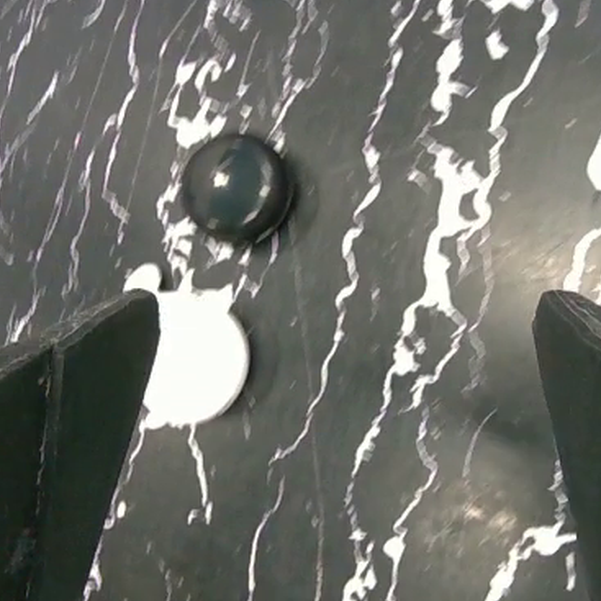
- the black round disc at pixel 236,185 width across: 4.9 cm
